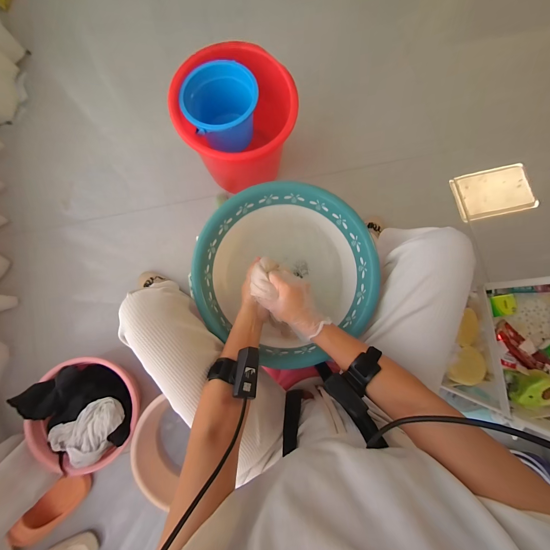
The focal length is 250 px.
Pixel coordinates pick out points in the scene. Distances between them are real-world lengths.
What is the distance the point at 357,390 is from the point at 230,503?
8.89 inches

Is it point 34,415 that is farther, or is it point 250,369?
point 34,415

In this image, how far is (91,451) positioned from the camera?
0.642 meters

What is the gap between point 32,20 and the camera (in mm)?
1120

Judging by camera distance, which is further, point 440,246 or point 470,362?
point 470,362

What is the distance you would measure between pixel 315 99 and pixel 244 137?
1195 mm

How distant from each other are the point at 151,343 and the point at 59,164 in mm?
1153

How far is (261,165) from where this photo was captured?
827 millimetres

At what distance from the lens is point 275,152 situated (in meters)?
0.815

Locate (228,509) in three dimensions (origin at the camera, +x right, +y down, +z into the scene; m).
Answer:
(-0.047, 0.236, 0.248)

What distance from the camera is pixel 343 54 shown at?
143.6 cm

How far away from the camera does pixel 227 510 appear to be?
0.247 metres

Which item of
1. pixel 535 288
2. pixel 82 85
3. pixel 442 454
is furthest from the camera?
pixel 82 85

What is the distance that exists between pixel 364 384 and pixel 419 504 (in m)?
0.175

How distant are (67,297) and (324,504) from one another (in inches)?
41.80

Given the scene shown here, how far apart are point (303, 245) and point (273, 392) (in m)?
0.350

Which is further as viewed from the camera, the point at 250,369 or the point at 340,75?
the point at 340,75

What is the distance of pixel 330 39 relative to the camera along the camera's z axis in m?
1.432

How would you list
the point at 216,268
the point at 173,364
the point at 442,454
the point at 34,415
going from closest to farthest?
the point at 442,454 → the point at 173,364 → the point at 216,268 → the point at 34,415

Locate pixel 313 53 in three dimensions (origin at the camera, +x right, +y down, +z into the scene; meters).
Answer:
(0.234, -1.331, 1.483)

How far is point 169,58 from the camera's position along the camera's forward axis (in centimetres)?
145.9

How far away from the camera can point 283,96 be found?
2.513ft

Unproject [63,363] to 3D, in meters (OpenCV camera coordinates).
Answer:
(-0.602, 0.253, 0.704)
